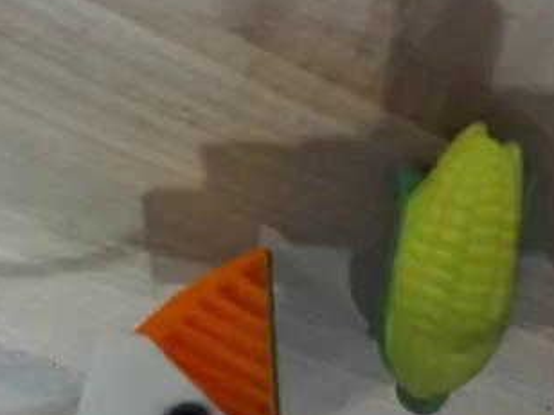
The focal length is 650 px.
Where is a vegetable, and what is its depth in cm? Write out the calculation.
Location: (454, 259)
Edge pixels: (392, 260), (514, 277)
Apparent size = √((514 - 392)² + (277 - 260)²) = 123 px
Real size ≈ 3.2 cm
Distance = focal length · real size / apparent size = 650 · 3.2 / 123 = 16.9 cm
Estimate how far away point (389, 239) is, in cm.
19.6
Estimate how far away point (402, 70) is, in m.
0.168
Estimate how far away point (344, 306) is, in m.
0.211
